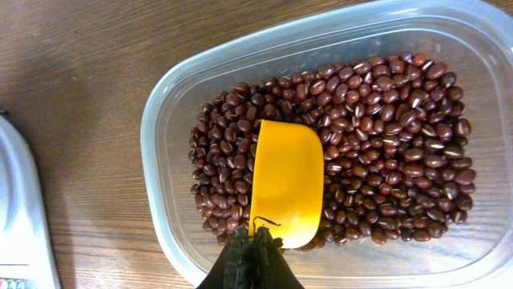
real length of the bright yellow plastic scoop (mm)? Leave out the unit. 52
